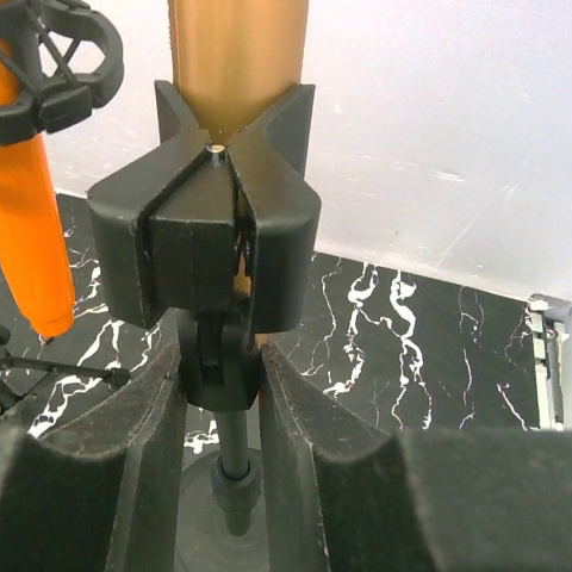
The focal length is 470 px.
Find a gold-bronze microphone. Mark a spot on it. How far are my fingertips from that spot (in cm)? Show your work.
Where the fingertips would meet: at (223, 353), depth: about 14.9 cm
Gold-bronze microphone: at (241, 48), depth: about 9.9 cm
Forward = object depth - fingertip depth = 9.9 - 14.9 = -5.0 cm
Right of the fingertips: about 0.4 cm
Down from the fingertips: about -7.1 cm
Total distance = sqrt(forward^2 + right^2 + down^2) = sqrt((-5.0)^2 + 0.4^2 + (-7.1)^2) = 8.7 cm
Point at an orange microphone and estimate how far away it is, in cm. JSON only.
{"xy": [12, 201], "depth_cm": 18.8}
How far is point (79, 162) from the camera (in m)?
0.490
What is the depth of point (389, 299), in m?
0.446
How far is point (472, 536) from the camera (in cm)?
2.9
